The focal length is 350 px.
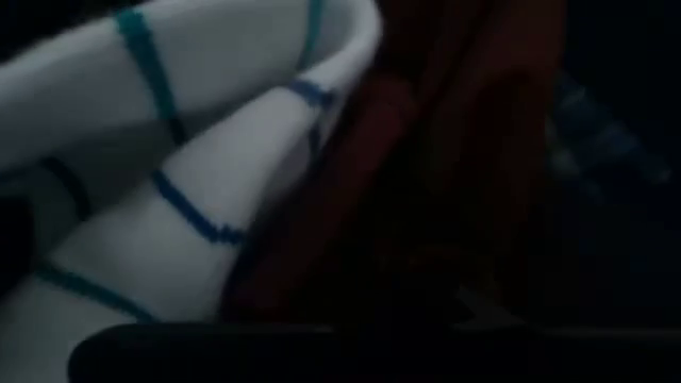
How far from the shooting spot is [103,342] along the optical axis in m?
0.036

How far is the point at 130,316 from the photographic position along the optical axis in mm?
88

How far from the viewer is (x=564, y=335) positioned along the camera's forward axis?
3.5 cm

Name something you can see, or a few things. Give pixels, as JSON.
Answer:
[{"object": "dark maroon garment", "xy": [436, 138]}, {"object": "white sock", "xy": [160, 169]}]
